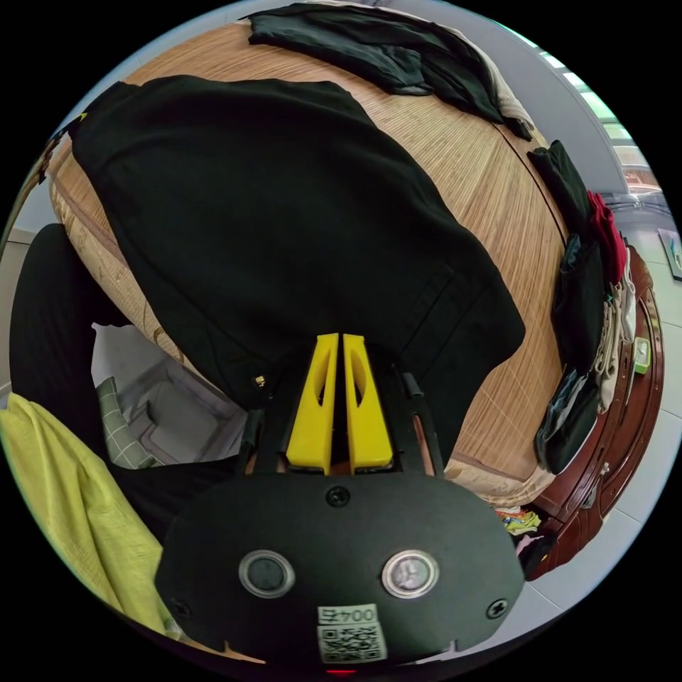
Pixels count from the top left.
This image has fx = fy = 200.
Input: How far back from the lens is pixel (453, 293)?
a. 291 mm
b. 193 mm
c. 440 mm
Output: b
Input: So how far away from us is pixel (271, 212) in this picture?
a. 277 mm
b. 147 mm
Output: b
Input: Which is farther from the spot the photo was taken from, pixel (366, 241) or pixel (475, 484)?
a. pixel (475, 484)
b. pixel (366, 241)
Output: a
